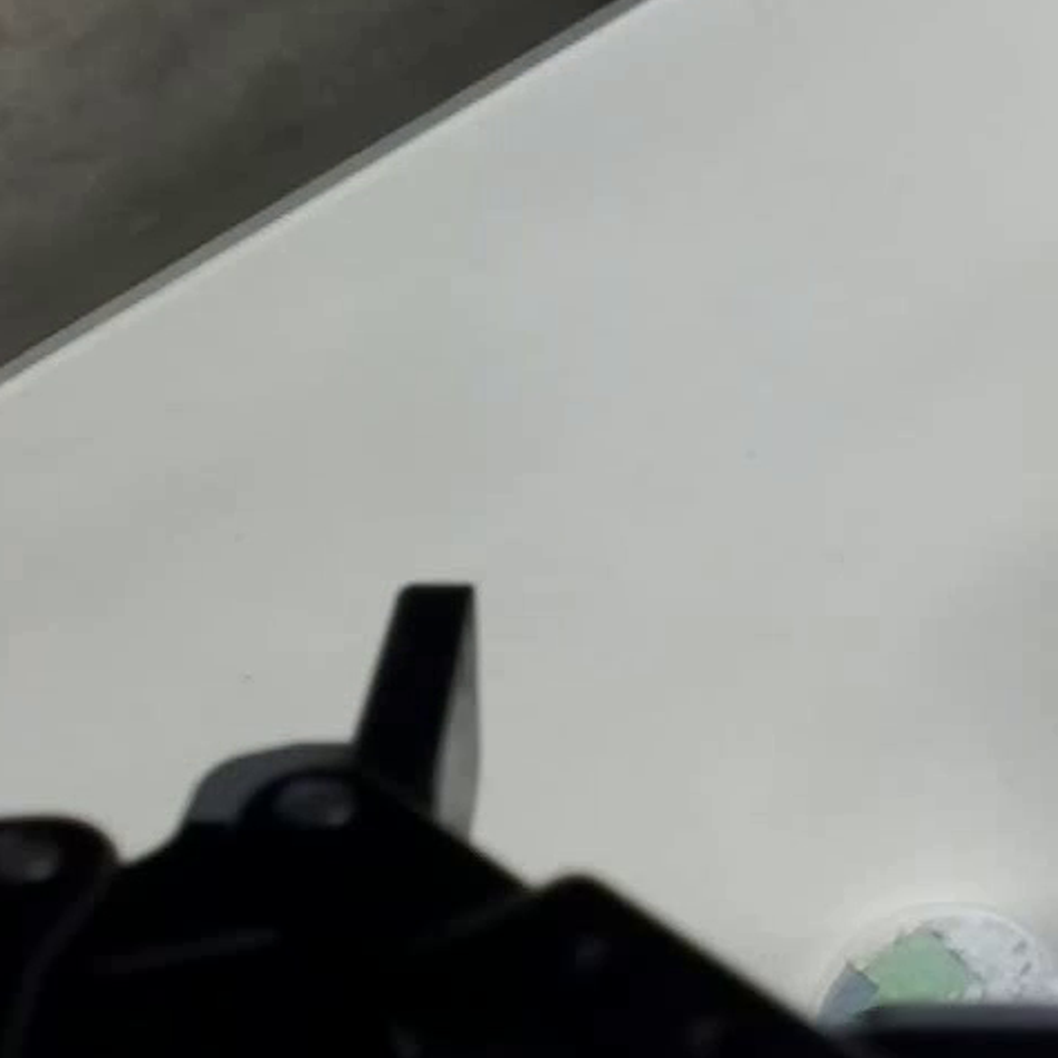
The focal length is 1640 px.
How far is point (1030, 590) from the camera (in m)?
0.353
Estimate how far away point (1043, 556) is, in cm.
35.1
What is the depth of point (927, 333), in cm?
33.4
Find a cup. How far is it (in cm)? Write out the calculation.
Location: (945, 960)
Edge pixels: (838, 969), (1044, 950)
Span in pixels = sqrt((1044 - 838)^2 + (969 - 950)^2) = 207 px
Actual span ≈ 4.8 cm
Distance from the camera = focal length * actual span / span in pixels = 1640 * 4.8 / 207 = 38.0 cm
